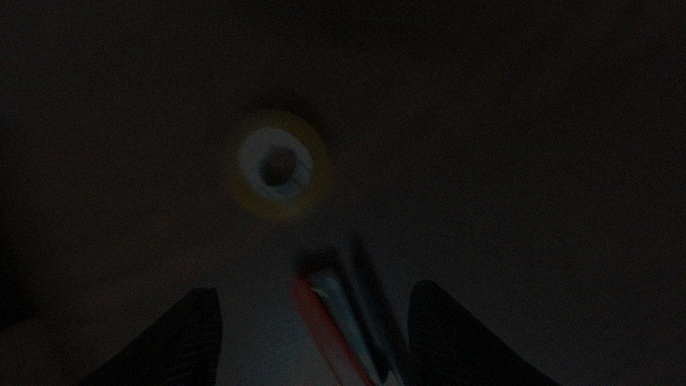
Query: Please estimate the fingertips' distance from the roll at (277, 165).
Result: about 155 millimetres
